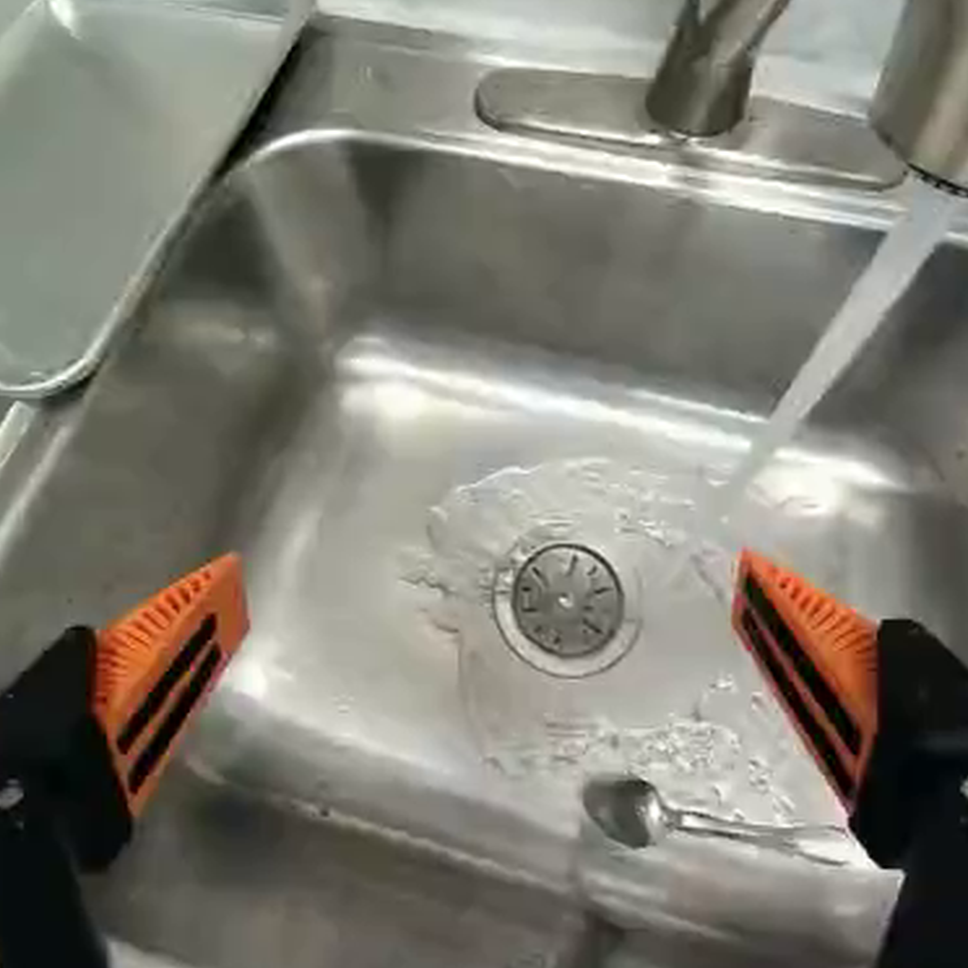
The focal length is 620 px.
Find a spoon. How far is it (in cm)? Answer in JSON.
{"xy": [625, 805], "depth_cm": 40.7}
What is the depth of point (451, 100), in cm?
39.0
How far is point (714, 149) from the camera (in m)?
0.356
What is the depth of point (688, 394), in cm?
48.7
